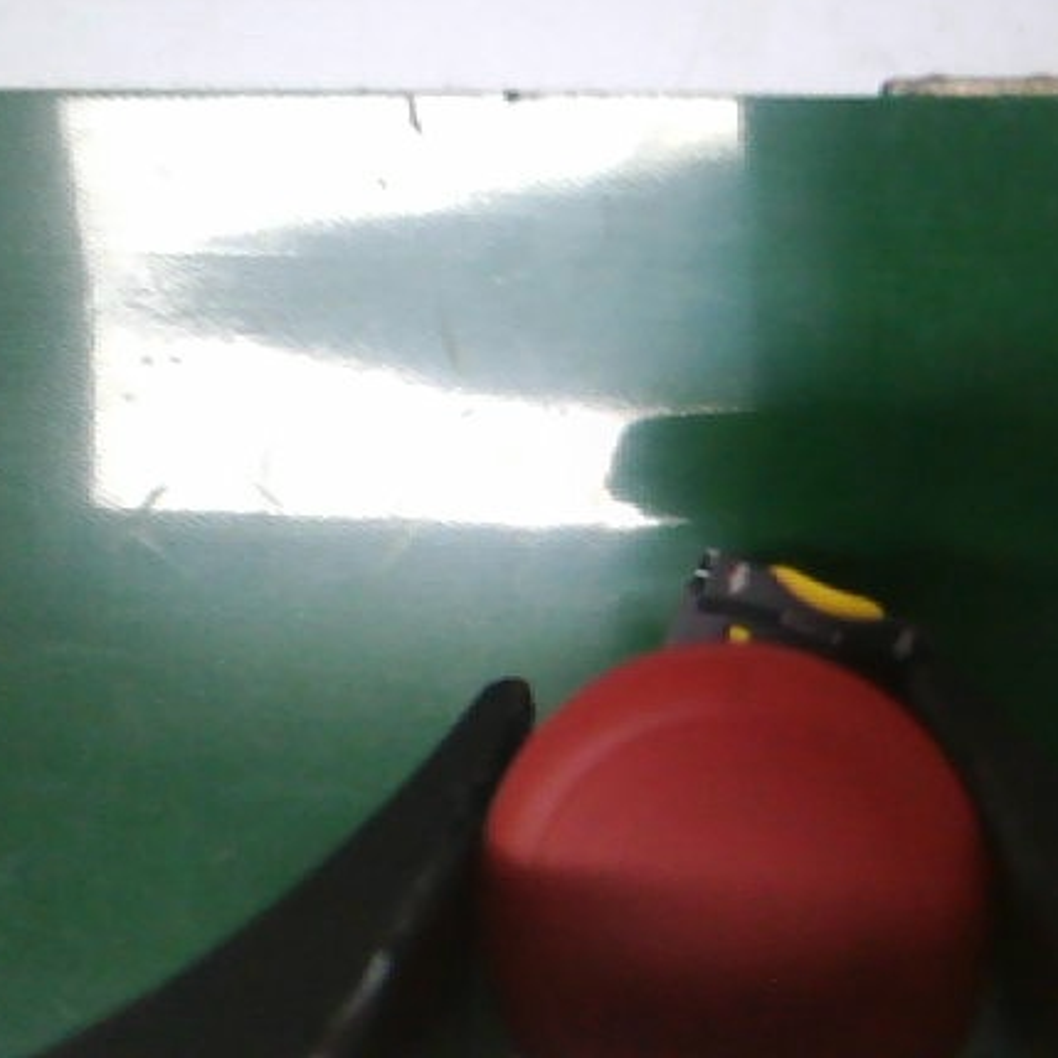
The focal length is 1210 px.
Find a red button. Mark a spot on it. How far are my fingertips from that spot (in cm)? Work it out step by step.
Where the fingertips would meet: pixel (741, 771), depth ≈ 11.7 cm
Red button: pixel (736, 854), depth ≈ 7.7 cm
Ahead = object depth - fingertip depth = 7.7 - 11.7 = -4.0 cm
Right of the fingertips ≈ -0.1 cm
Down from the fingertips ≈ -0.5 cm
Straight-line distance = √(ahead² + right² + down²) = √((-4.0)² + (-0.1)² + (-0.5)²) = 4.0 cm
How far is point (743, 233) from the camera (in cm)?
17.5
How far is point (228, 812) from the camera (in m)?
0.18
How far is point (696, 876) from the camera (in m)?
0.08
